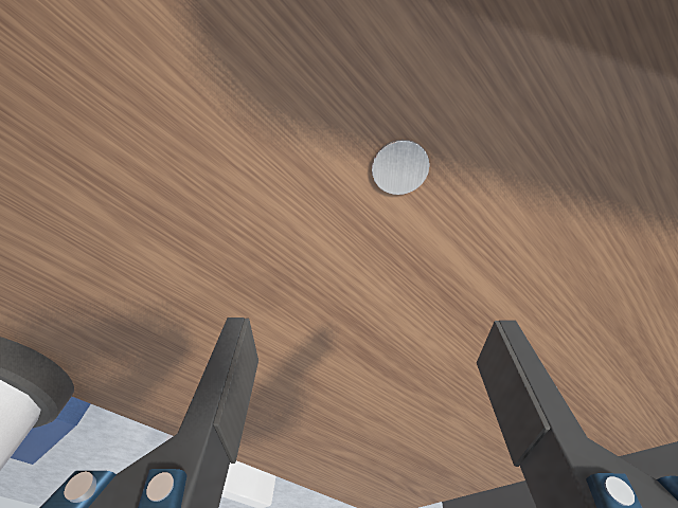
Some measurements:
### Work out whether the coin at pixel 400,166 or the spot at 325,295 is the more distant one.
The spot at 325,295

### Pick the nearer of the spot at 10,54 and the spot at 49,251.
The spot at 10,54

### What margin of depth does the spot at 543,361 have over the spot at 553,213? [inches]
Approximately 2.5 in

